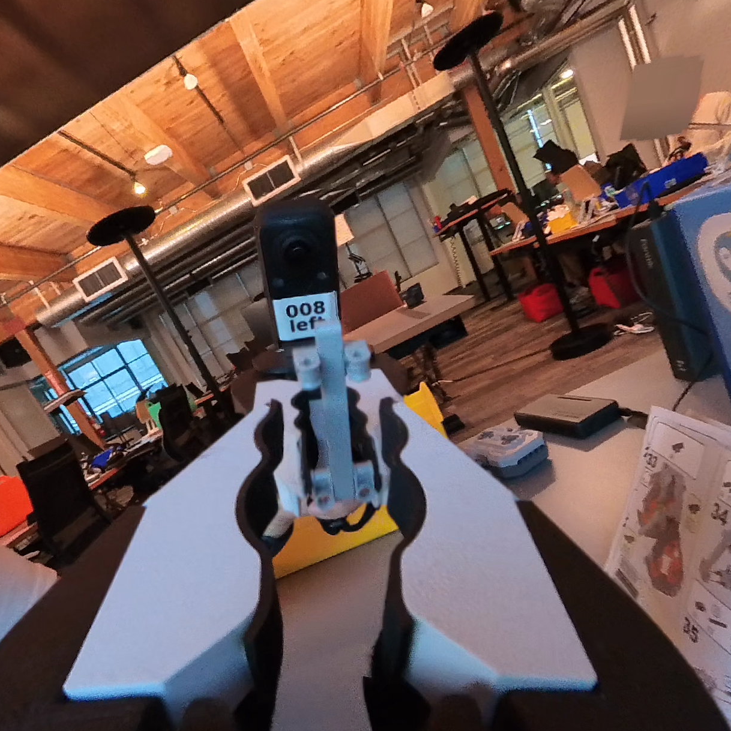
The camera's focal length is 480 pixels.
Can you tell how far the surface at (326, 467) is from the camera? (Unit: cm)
I'd say 17.4 centimeters.
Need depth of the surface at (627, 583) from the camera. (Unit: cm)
Roughly 29.9 centimeters from the viewpoint.
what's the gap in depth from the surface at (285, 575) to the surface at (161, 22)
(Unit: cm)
The surface at (161, 22) sits 208.4 centimeters further back.
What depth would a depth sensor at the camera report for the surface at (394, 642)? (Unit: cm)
Maybe 7.0 centimeters.
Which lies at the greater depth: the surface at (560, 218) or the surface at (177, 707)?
I'd go with the surface at (560, 218).
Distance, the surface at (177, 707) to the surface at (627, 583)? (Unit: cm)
The distance is about 32.6 centimeters.
